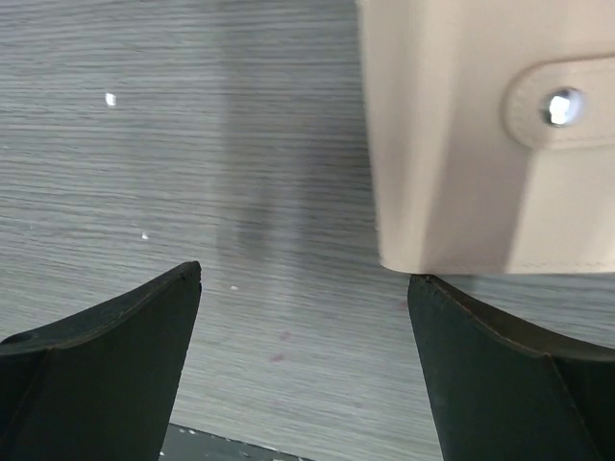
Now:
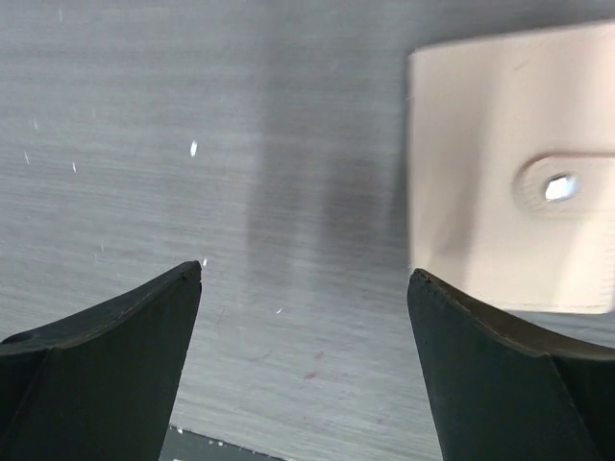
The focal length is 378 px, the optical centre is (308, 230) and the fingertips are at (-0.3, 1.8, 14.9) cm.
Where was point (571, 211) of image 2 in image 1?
[579, 140]
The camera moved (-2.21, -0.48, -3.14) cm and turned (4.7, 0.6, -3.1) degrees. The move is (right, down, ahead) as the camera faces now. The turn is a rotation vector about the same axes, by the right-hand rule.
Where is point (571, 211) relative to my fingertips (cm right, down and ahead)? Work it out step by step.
In image 1: (579, 140)
Lens distortion: small
Corrected for the turn = (579, 140) rotated by (-4.7, -0.6, 3.1) degrees = (573, 187)
Parallax in y = 187 - 211 = -24 px
Pixels from centre = 187 - 230 = -43 px
Depth = (focal length × move down - pixels from centre × move ahead) / parallax = (378 × (-0.48) - (-43) × (-3.14)) / (-24) = (-181.44 - 135.02) / (-24) = -316.46 / (-24) = 13.2 cm
Right of the camera = (x - centre x) × depth / focal length = (571 - 308) × 13.2 / 378 = 9.2 cm
Down from the camera = (y - centre y) × depth / focal length = (211 - 230) × 13.2 / 378 = -0.7 cm
Offset = (right, down, depth) - fingertips = (9.2, -0.7, 13.2) - (-0.3, 1.8, 14.9) = (9.5, -2.5, -1.7) cm
If I closed now, would that point be between the fingertips? no
